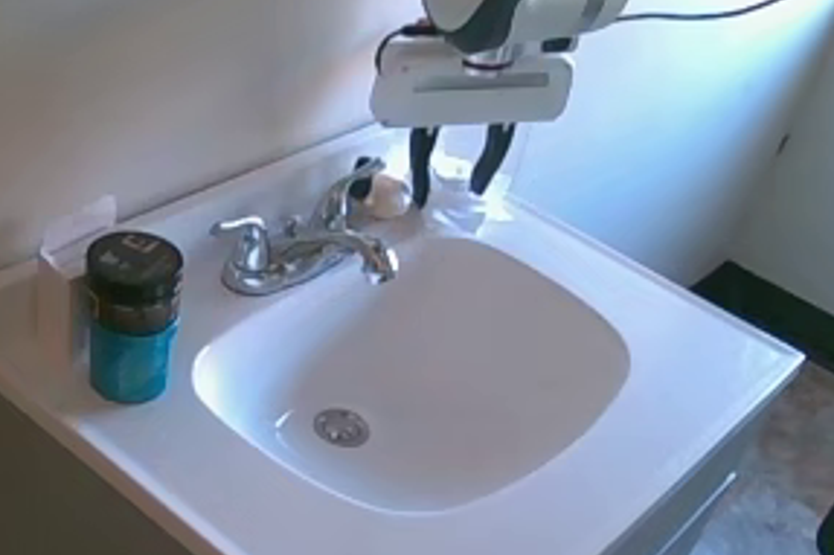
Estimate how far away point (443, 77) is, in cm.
107.2
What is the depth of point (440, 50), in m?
1.059
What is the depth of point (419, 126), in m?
1.111
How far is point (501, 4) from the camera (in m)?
0.867
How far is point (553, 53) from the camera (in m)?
1.063
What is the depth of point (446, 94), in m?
1.083
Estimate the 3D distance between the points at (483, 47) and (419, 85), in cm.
17.1
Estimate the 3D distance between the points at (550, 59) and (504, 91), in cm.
5.1
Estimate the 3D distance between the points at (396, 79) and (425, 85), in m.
0.033
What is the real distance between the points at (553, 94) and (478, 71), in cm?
9.8
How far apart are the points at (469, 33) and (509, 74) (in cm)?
20.5
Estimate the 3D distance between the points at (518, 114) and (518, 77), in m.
0.040
